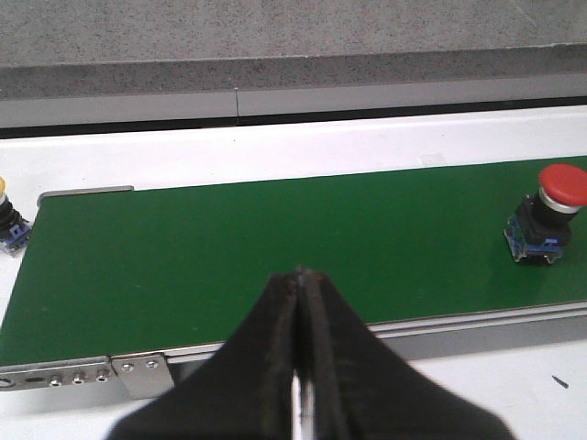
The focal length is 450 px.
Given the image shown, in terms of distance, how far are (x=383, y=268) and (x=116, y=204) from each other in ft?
0.74

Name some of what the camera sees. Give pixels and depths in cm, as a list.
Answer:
- yellow button (10, 225): 40.4 cm

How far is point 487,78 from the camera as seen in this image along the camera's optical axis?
561 mm

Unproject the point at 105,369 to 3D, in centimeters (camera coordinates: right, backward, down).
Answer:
(-12.2, -29.3, 11.0)

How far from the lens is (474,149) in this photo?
0.54 meters

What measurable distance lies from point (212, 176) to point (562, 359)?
1.211ft

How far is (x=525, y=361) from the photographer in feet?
1.20

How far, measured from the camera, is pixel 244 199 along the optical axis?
38.7 cm

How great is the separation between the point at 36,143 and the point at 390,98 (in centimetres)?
42.5

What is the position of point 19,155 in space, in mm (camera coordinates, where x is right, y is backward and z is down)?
(-308, -508, -50)

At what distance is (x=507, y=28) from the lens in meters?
0.55

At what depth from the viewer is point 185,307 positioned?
0.32m

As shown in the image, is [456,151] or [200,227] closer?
[200,227]

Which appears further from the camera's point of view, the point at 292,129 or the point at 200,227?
the point at 292,129

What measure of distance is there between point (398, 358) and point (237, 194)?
0.32 meters

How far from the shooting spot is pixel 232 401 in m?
0.07

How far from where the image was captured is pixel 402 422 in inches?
2.39
